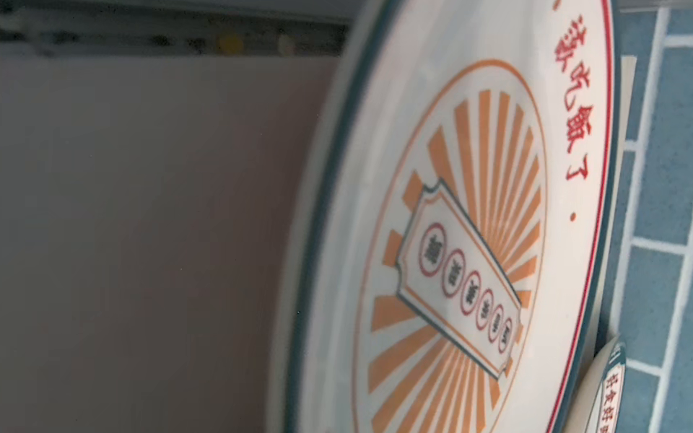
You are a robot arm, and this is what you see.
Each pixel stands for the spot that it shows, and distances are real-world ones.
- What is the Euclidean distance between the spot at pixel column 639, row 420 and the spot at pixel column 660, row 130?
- Around 209 mm.
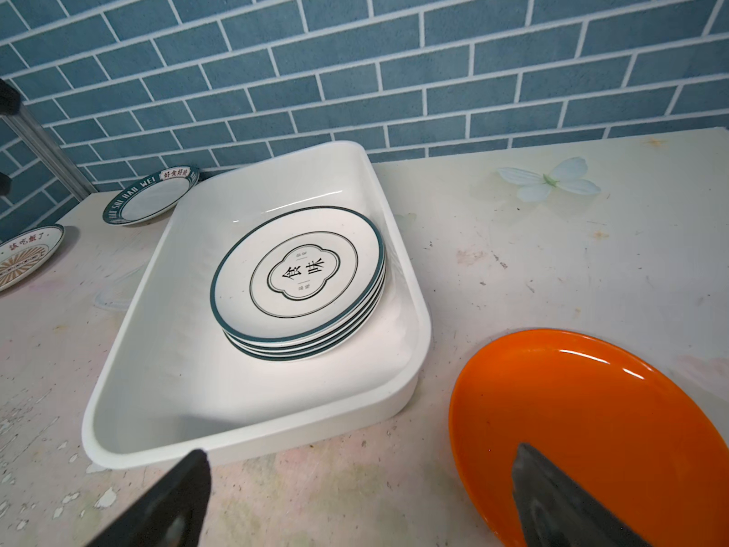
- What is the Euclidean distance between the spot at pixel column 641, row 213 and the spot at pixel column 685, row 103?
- Around 206 mm.
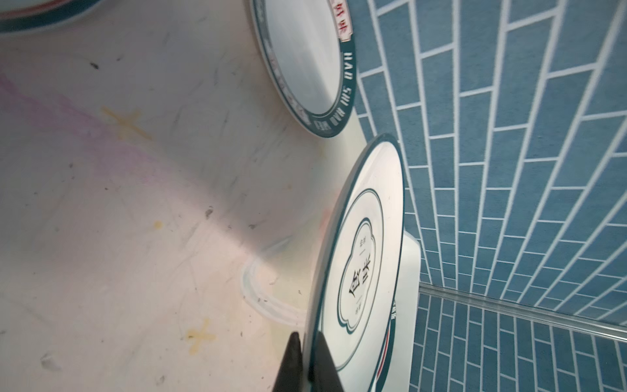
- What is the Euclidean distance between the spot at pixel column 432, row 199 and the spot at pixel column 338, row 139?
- Around 292 mm.
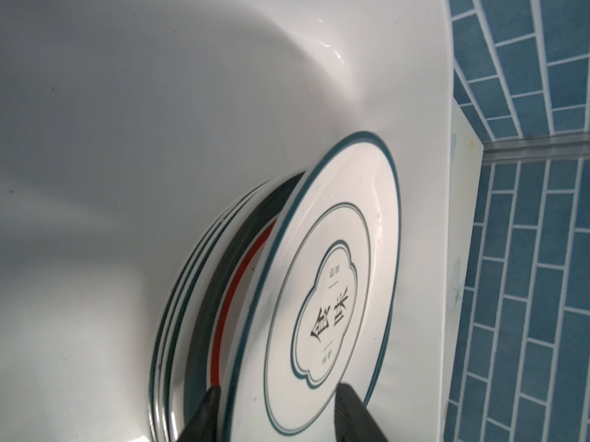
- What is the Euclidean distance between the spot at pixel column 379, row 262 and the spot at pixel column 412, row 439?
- Around 157 mm.
